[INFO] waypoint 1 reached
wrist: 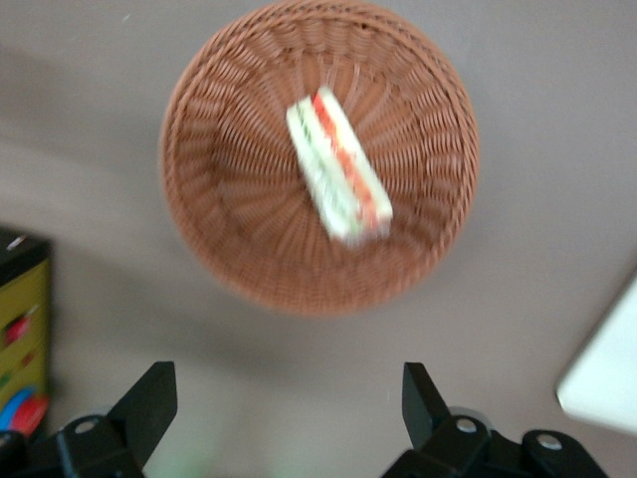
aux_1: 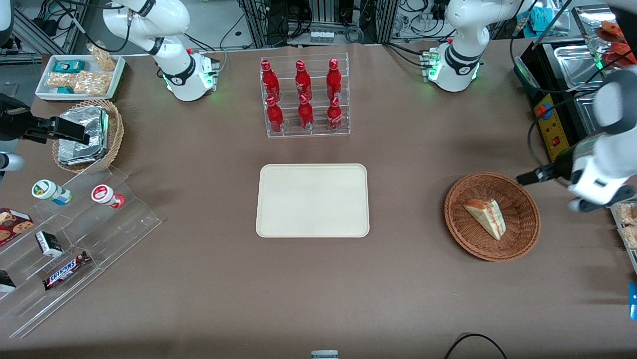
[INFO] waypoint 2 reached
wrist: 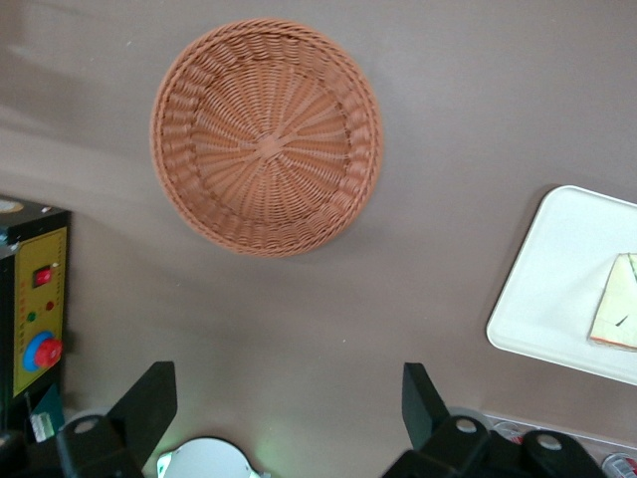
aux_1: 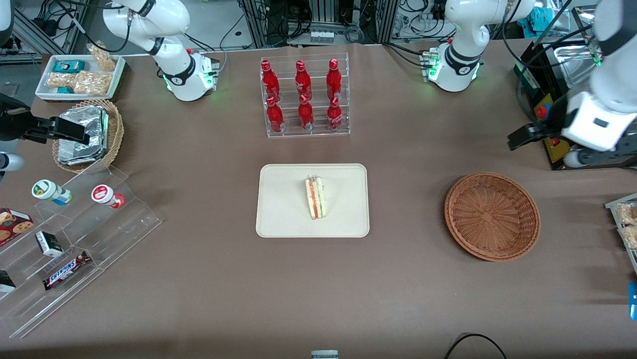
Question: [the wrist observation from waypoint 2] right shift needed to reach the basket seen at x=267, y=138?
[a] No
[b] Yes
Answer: [a] No

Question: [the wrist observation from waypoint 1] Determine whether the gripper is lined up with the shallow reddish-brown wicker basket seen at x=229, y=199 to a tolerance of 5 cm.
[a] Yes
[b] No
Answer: [b] No

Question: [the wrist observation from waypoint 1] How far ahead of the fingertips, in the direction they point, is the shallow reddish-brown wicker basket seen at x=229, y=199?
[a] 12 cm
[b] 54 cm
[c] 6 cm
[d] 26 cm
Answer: [d] 26 cm

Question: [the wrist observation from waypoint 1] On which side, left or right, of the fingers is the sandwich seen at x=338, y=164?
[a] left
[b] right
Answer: [b] right

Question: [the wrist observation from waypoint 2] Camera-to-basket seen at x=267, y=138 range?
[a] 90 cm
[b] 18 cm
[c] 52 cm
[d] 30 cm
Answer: [c] 52 cm

